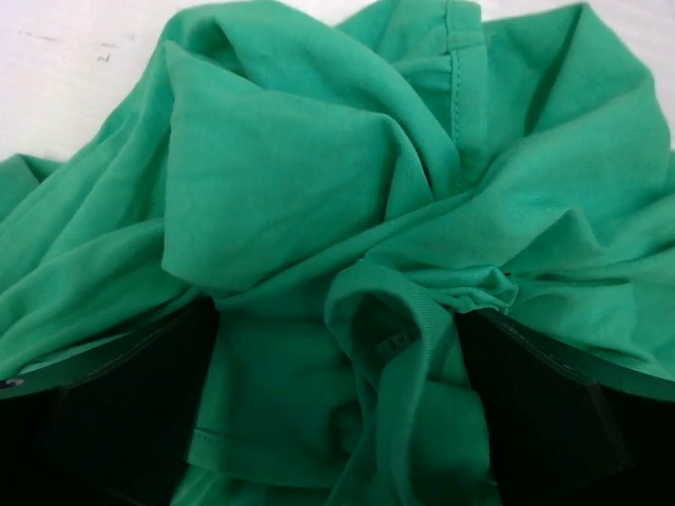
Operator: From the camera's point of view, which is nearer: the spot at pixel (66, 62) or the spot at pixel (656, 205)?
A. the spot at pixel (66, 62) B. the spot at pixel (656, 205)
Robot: B. the spot at pixel (656, 205)
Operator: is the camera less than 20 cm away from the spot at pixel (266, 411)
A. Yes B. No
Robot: A. Yes
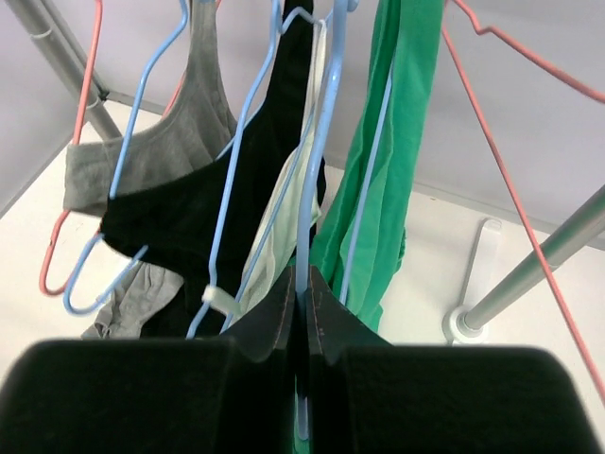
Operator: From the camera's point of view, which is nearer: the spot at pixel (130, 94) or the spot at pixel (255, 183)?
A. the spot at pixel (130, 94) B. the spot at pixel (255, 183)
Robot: B. the spot at pixel (255, 183)
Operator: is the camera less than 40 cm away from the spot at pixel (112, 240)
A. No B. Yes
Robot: B. Yes
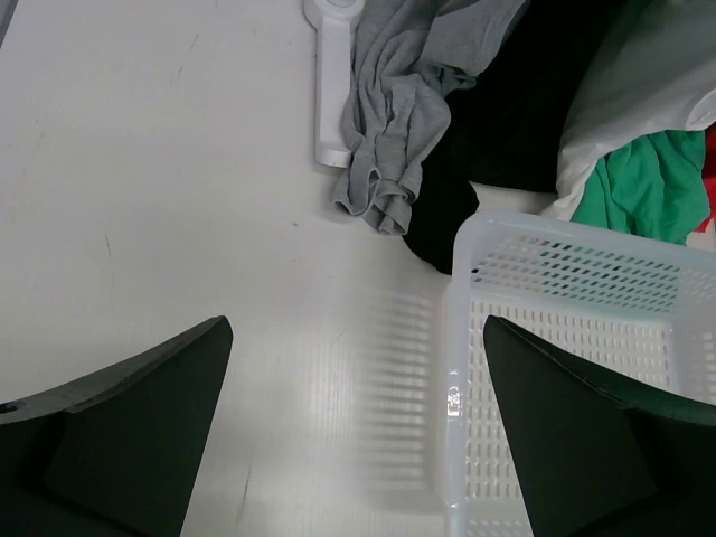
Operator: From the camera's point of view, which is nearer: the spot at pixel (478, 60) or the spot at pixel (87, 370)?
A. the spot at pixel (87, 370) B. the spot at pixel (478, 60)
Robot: A. the spot at pixel (87, 370)
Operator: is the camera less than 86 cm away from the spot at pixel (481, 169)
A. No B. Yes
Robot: B. Yes
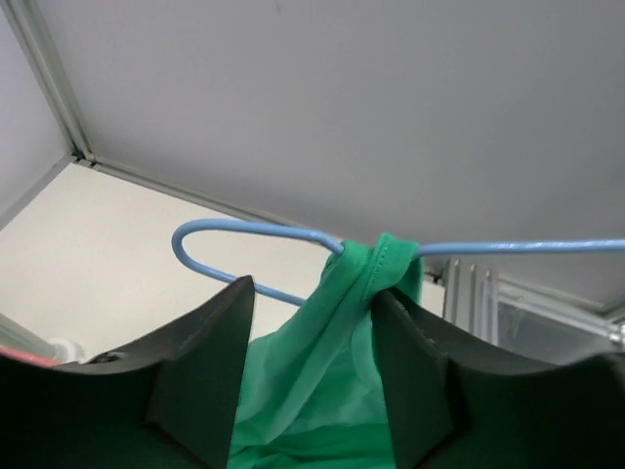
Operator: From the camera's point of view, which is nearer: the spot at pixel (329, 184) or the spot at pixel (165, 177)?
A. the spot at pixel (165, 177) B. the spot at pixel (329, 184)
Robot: B. the spot at pixel (329, 184)
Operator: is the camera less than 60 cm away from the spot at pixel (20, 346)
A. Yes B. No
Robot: A. Yes
